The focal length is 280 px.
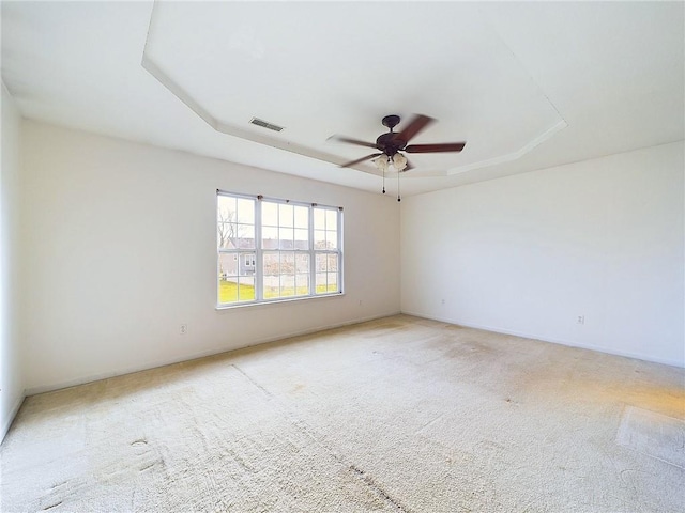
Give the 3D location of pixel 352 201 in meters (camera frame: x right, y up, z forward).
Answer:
(0.20, 1.06, 5.46)

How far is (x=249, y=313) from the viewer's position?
4129mm

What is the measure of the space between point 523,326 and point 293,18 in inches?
200

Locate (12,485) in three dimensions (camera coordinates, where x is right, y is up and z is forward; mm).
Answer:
(-1874, -1303, 1612)

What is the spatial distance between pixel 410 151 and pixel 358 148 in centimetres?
102

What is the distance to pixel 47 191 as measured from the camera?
2.77 metres

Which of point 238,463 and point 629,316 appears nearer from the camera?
point 238,463

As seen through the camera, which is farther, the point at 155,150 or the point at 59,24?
the point at 155,150

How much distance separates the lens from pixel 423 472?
1713mm

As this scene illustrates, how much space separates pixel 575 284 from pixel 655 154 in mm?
1857

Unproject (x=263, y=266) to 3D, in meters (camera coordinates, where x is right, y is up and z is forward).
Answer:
(-1.20, -0.16, 4.34)

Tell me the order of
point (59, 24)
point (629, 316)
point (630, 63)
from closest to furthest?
point (59, 24), point (630, 63), point (629, 316)

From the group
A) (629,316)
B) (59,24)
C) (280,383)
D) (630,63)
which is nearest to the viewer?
(59,24)

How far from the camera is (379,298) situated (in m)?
5.96

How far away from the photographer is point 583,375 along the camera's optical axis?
312 cm

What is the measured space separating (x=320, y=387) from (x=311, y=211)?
2970 mm

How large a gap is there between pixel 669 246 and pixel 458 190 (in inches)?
113

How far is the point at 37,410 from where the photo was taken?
2398 millimetres

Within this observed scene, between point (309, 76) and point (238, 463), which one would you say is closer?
point (238, 463)

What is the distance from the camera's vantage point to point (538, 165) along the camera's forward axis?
13.8 feet

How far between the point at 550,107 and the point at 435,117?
1.04 metres

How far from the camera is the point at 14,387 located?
2.38 meters

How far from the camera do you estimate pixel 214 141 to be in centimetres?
325
